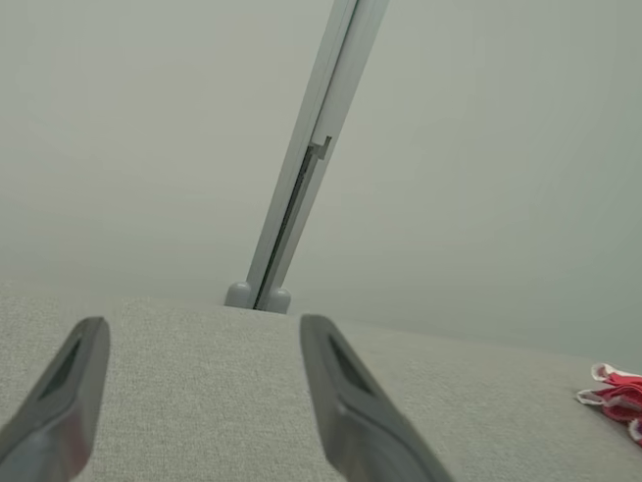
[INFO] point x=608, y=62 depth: 85.4 cm
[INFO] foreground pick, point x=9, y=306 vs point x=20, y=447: point x=20, y=447
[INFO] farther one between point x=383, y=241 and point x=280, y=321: point x=383, y=241
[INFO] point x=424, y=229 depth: 87.8 cm
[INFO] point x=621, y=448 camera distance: 46.4 cm
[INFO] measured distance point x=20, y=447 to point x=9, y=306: 35.3 cm
